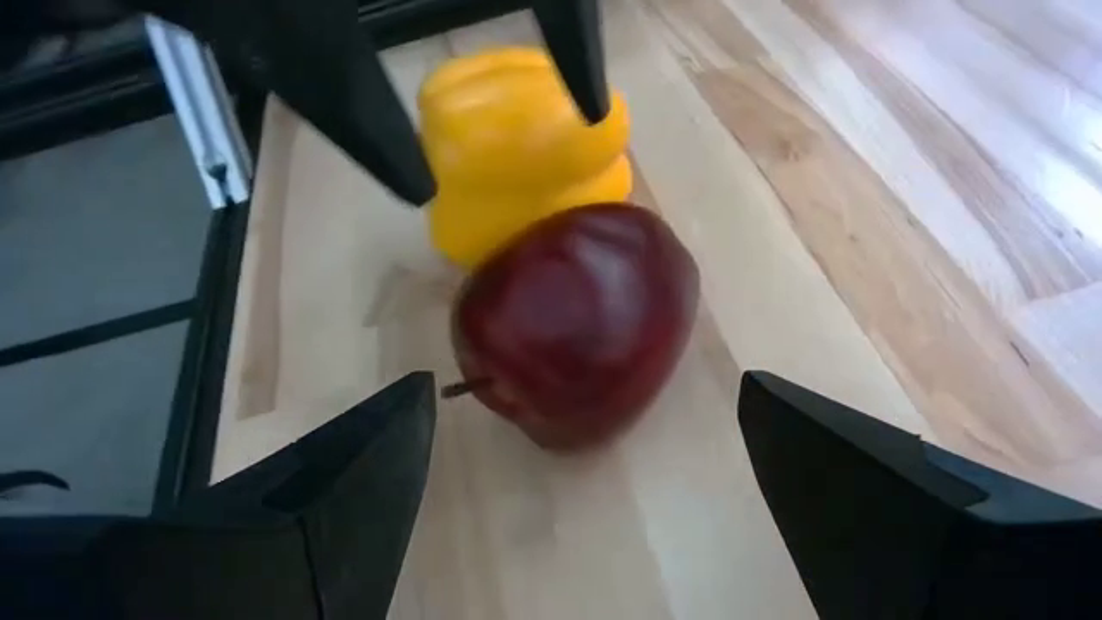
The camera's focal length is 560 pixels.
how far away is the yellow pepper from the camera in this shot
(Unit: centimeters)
18.0
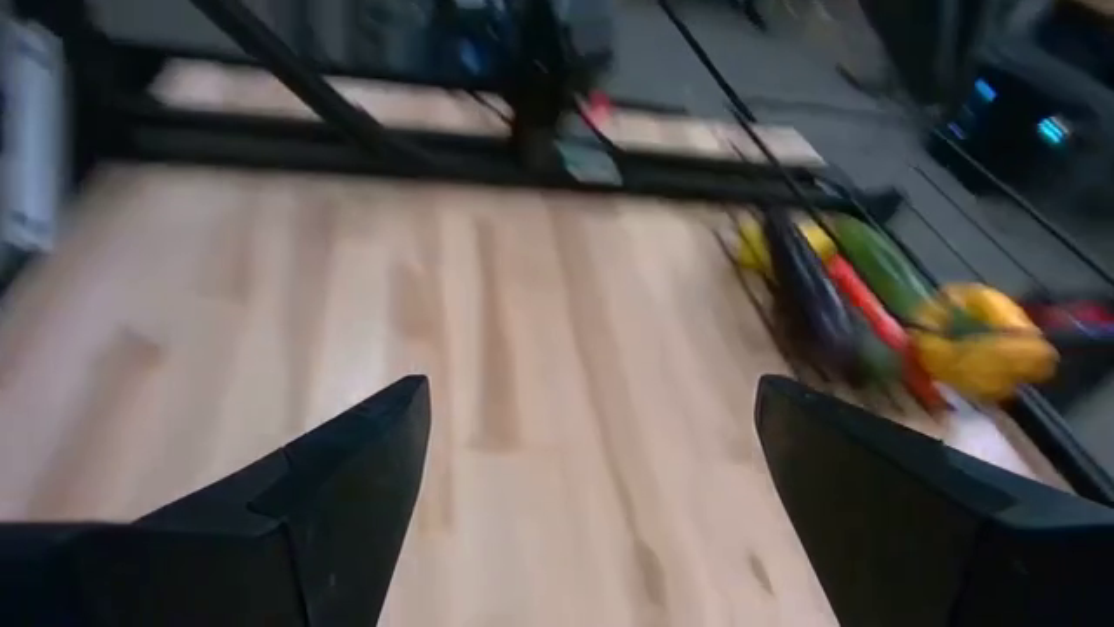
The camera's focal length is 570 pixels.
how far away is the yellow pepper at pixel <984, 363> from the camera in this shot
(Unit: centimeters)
40.1
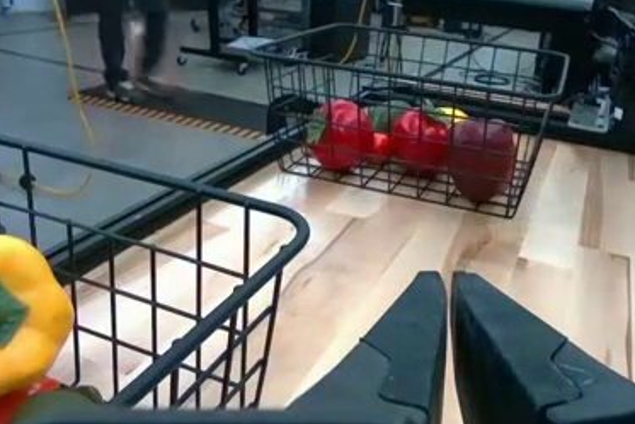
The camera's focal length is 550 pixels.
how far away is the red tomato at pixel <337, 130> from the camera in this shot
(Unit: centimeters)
53.7
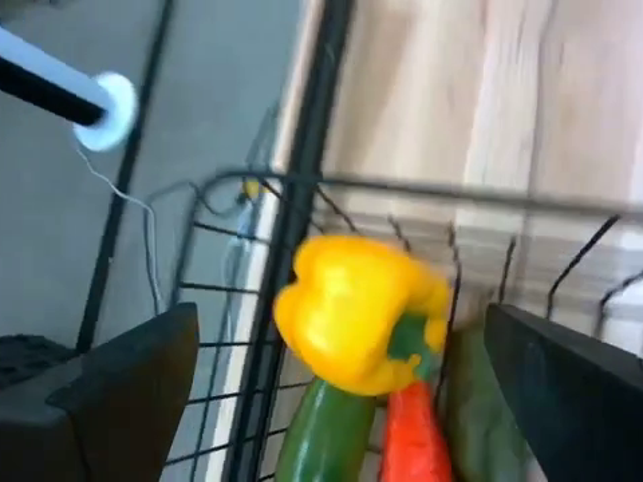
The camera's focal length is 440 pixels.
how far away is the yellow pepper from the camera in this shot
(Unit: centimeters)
19.5
